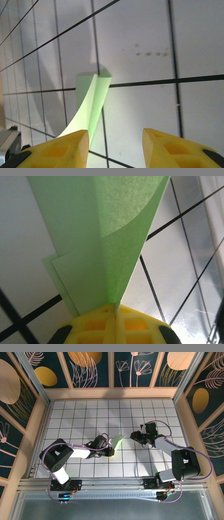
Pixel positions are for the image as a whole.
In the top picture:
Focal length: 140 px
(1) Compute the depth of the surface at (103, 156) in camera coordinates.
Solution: Approximately 7.8 inches.
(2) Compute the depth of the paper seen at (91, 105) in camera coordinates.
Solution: Approximately 8.0 inches.
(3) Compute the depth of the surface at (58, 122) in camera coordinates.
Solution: Approximately 11.0 inches.
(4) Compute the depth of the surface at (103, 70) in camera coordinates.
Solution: Approximately 7.2 inches.
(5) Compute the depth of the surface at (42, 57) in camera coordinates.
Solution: Approximately 12.0 inches.
